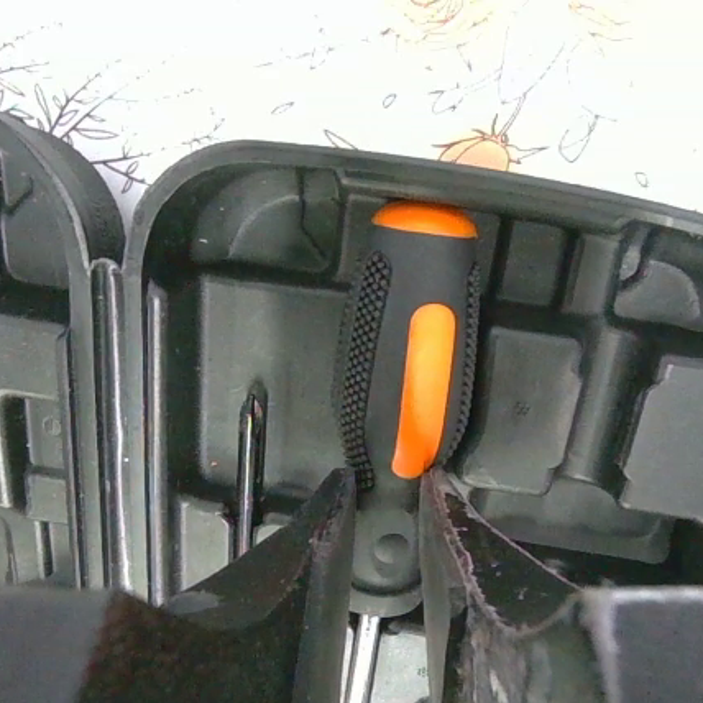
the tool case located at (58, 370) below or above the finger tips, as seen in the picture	Above.
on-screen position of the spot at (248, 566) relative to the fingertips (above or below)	Below.
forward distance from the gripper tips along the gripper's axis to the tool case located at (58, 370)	1.8 cm.
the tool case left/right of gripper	Left.
